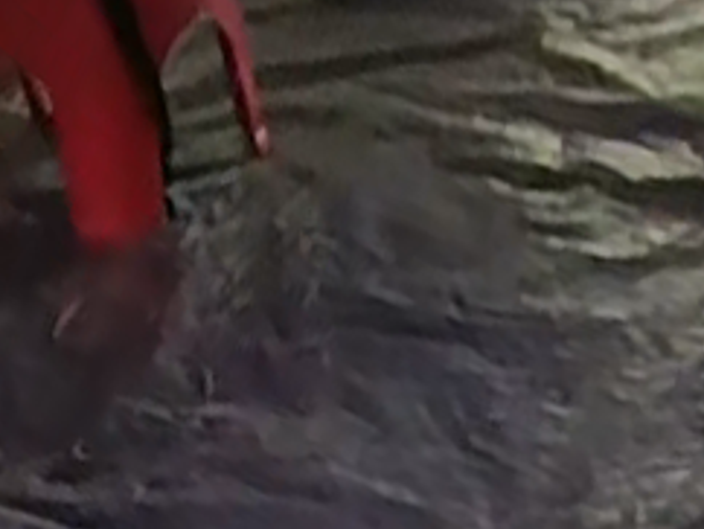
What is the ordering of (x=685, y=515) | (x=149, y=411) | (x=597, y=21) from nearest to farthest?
1. (x=685, y=515)
2. (x=149, y=411)
3. (x=597, y=21)

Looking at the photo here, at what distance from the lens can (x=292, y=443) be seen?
140.1 cm

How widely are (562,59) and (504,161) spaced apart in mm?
377

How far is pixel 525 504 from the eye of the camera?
1310mm

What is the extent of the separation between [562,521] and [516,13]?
4.393 ft

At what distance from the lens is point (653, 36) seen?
241.4 cm

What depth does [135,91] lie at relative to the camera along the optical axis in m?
1.713

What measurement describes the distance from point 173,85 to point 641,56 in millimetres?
694

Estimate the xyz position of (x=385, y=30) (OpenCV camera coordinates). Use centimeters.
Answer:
(5.5, -38.6, 272.7)

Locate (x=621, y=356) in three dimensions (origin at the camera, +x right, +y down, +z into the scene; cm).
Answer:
(24.8, 8.5, 153.0)

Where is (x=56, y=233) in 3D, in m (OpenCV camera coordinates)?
(-0.321, -0.033, 1.787)

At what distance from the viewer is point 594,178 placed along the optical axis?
6.249 ft

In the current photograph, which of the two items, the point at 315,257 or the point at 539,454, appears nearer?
the point at 539,454

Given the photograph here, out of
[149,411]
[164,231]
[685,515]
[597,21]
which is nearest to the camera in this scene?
[685,515]

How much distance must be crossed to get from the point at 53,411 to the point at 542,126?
82.2 centimetres

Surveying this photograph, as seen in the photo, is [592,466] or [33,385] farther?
[33,385]

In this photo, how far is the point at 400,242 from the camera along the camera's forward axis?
1742mm

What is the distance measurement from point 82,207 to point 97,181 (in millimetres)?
40

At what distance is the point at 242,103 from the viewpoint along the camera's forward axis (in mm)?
2016

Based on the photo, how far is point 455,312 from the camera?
5.366ft

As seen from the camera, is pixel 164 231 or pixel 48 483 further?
pixel 164 231

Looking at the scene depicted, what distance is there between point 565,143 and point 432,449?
2.311 feet

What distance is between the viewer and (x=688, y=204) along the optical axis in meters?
1.822
